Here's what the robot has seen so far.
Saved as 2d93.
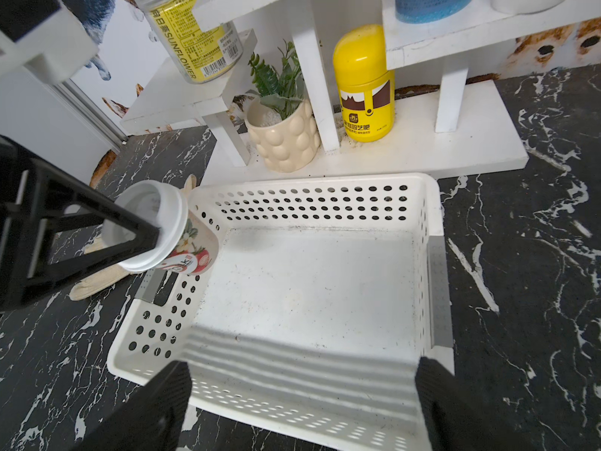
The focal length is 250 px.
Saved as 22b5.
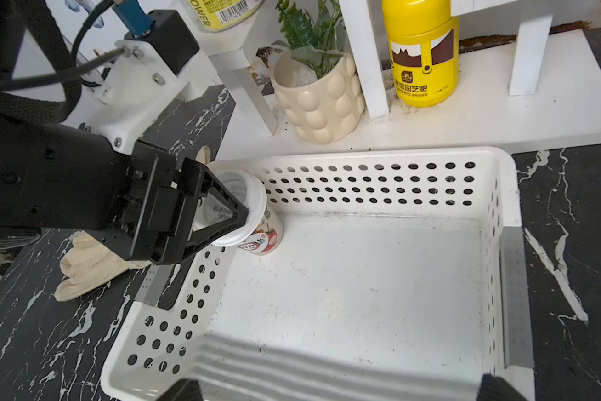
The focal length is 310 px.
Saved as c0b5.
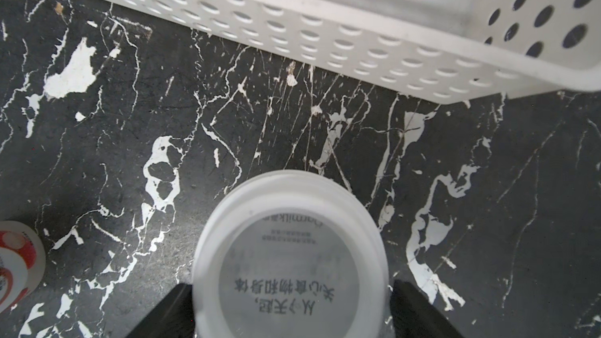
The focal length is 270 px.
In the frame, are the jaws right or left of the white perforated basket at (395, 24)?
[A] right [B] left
[B]
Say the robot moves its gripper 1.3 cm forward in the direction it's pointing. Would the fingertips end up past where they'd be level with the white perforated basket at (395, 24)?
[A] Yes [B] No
[B]
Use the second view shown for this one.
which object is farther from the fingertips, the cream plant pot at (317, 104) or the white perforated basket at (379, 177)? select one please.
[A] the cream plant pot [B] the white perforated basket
[A]
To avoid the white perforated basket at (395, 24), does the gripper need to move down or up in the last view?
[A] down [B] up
[A]
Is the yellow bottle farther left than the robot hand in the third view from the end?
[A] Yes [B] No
[B]
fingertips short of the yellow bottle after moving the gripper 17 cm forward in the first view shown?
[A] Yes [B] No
[A]
